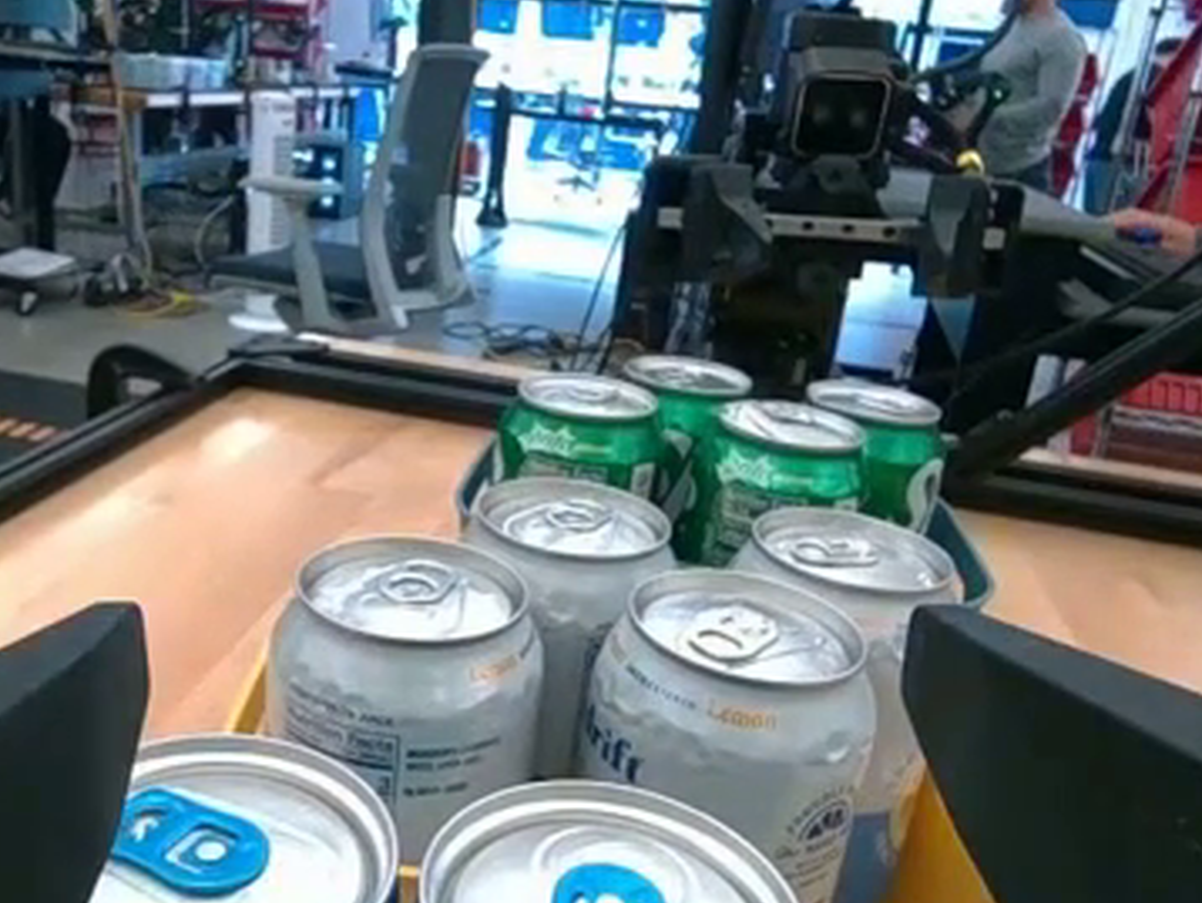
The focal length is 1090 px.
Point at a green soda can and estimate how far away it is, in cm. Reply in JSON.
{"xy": [582, 421], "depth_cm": 40.1}
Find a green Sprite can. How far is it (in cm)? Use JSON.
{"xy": [783, 454], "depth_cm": 38.7}
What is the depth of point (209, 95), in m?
4.254
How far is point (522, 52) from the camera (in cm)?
430.3
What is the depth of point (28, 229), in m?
4.305
